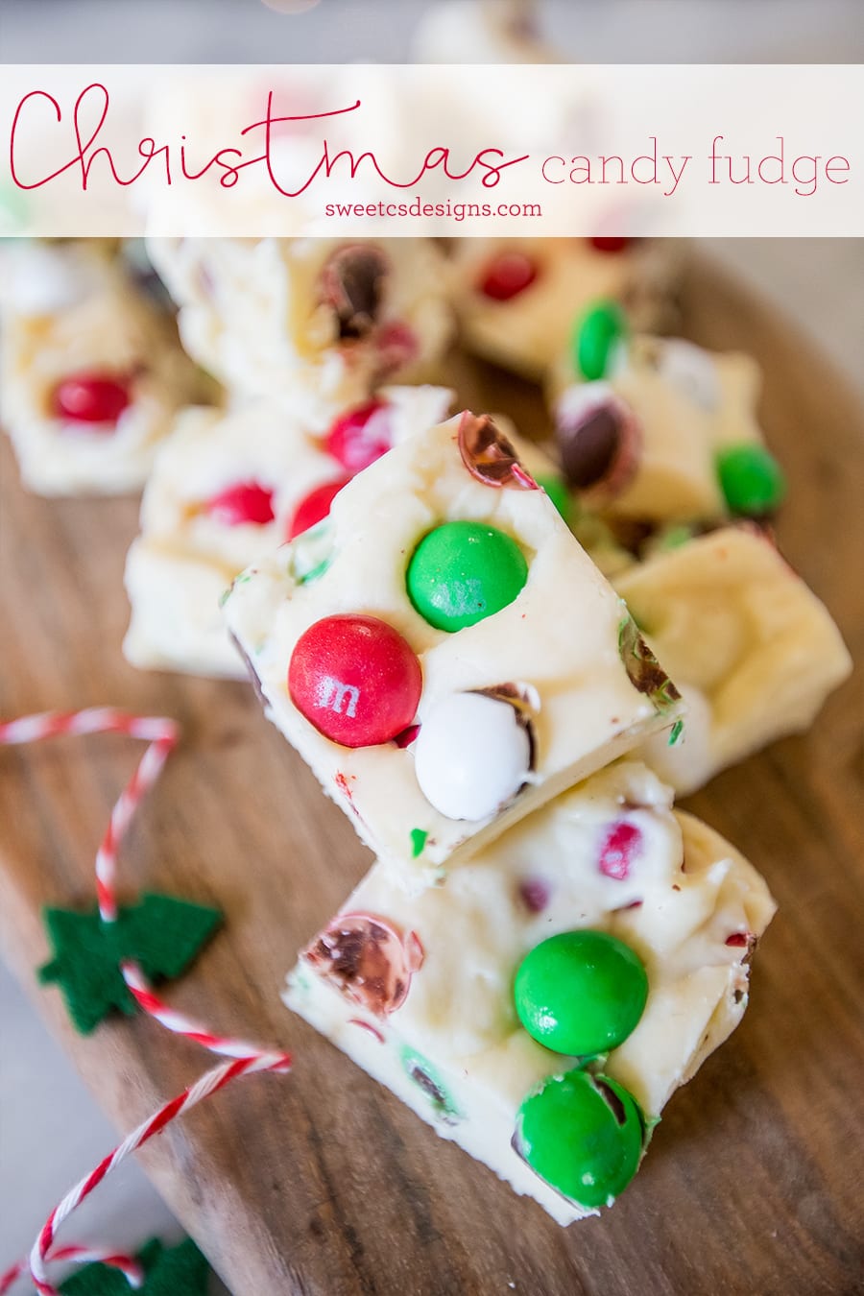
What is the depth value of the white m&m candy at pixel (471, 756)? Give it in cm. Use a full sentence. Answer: In this image, the depth of the white m&m candy at pixel (471, 756) is roughly 15.8 cm.
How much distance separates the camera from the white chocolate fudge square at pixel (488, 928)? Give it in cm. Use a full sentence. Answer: From the lens, the white chocolate fudge square at pixel (488, 928) is about 17.5 cm away.
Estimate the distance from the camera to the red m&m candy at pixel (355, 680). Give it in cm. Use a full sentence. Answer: In camera coordinates, the red m&m candy at pixel (355, 680) has a depth of 16.1 cm.
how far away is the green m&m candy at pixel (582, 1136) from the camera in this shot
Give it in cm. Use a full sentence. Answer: The camera sees the green m&m candy at pixel (582, 1136) at a depth of 16.4 cm.
